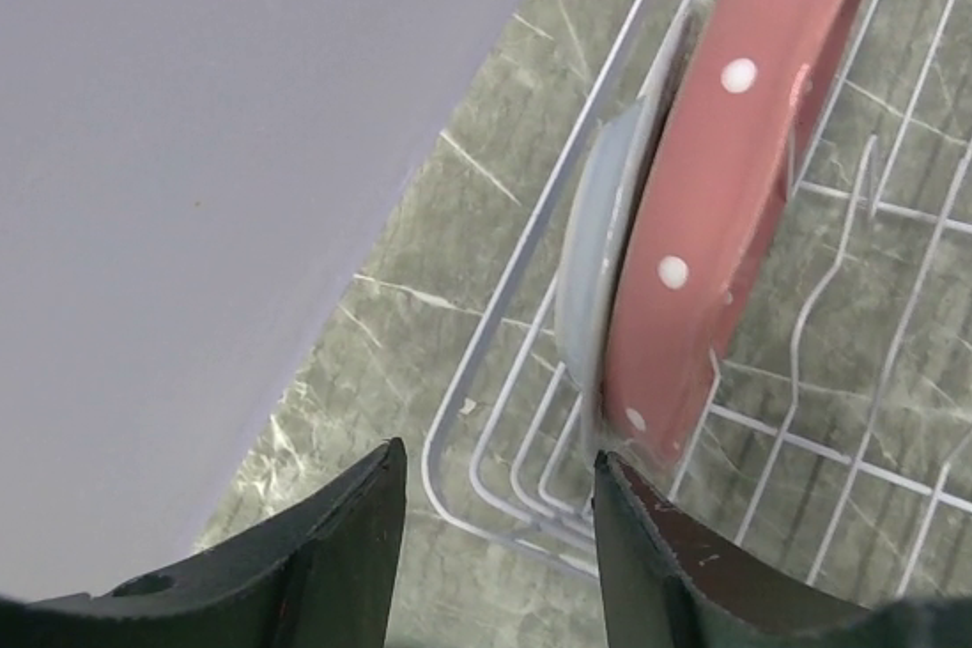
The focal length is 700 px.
Prompt: Which way, left or right, should you tell someone standing in front of the camera and facing it to turn so the pink dotted plate at 774,36 is straight ahead?
Response: Left.

Prompt: Suppose the lens faces north horizontally: is the pink dotted plate at 774,36 more to the east or west of the image centre?
Response: East.

